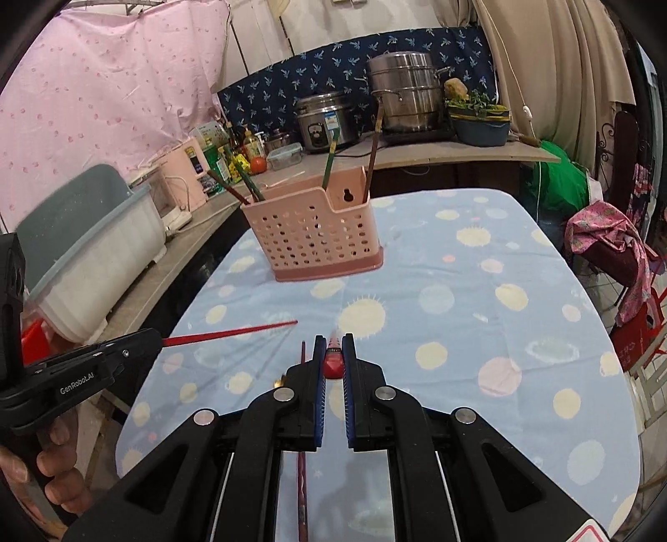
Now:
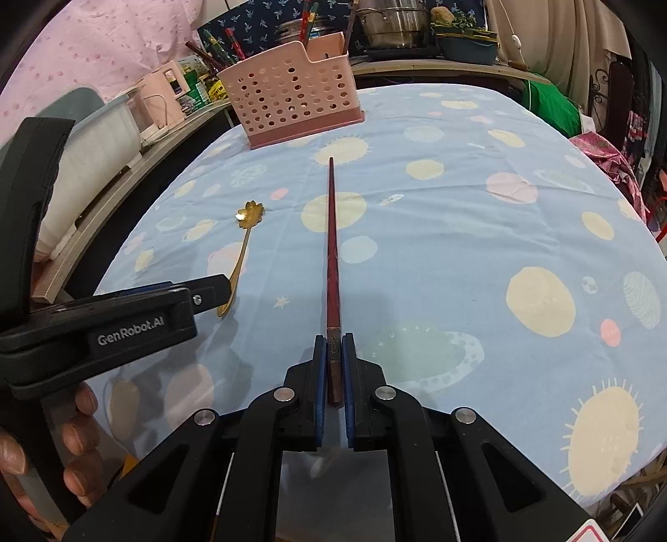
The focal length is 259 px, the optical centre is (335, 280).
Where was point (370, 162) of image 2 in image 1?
[386, 341]
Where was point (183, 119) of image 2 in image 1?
[204, 200]
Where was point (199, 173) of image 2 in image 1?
[228, 297]
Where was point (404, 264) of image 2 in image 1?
hidden
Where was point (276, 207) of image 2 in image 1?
hidden
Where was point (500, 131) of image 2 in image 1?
[507, 284]
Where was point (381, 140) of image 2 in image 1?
[397, 307]
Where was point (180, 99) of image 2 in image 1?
[201, 179]
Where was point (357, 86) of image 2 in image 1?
[375, 178]
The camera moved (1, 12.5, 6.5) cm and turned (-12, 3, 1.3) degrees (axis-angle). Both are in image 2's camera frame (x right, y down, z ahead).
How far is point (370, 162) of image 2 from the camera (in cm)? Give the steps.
Match in image 1: (386, 341)
Lens distortion: too large to triangulate
Estimated depth ≈ 23.7 cm
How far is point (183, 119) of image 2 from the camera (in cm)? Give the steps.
Match in image 1: (204, 200)
Lens distortion: too large to triangulate
Estimated depth ≈ 66.2 cm
